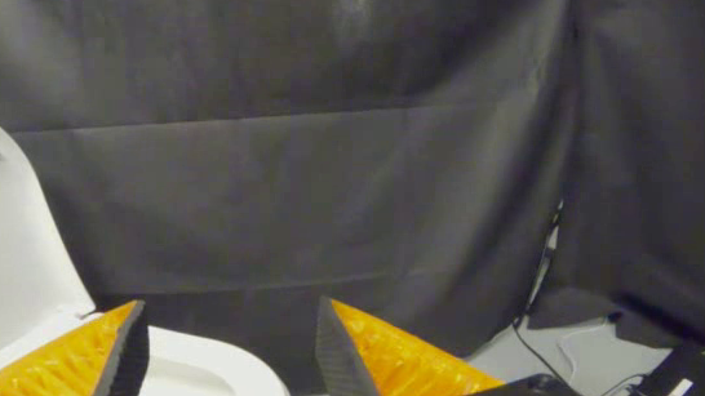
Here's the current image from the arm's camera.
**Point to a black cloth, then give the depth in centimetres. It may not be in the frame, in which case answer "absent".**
(306, 93), 70.3 cm

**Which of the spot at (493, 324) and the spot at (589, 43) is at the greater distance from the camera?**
spot at (493, 324)

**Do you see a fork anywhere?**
Nope.

